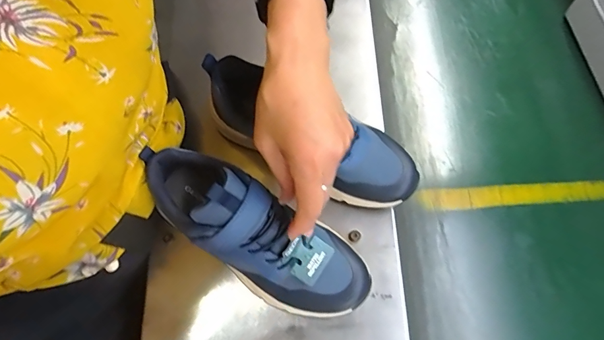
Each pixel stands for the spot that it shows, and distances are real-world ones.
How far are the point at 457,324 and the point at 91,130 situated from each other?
38.7 centimetres

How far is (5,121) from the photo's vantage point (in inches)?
8.15

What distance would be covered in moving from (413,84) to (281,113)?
0.272 m

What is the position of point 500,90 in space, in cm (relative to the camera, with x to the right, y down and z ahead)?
(25.1, -10.1, 49.6)

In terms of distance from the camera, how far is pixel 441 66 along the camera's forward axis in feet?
1.666

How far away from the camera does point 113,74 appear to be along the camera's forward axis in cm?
24.9

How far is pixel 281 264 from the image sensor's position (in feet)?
1.164

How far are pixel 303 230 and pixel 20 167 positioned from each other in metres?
0.191

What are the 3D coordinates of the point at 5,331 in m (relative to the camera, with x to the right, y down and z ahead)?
(-0.355, 0.194, 0.469)

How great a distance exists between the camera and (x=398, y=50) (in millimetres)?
516

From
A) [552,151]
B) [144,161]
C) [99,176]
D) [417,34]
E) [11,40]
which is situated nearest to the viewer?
[11,40]

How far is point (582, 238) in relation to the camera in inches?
17.02

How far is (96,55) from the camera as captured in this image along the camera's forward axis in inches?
9.30

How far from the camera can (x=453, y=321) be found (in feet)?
1.352

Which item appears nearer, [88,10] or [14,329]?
[88,10]

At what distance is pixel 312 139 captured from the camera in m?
0.278

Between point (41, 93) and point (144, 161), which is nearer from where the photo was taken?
point (41, 93)

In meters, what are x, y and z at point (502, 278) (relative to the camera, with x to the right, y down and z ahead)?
(0.217, 0.117, 0.423)

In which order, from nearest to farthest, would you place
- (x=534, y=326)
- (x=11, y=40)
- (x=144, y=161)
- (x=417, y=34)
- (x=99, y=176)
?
1. (x=11, y=40)
2. (x=99, y=176)
3. (x=144, y=161)
4. (x=534, y=326)
5. (x=417, y=34)

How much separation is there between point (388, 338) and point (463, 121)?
10.67 inches

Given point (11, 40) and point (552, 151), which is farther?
point (552, 151)

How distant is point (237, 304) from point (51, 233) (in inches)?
7.23

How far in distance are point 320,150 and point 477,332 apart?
0.920ft
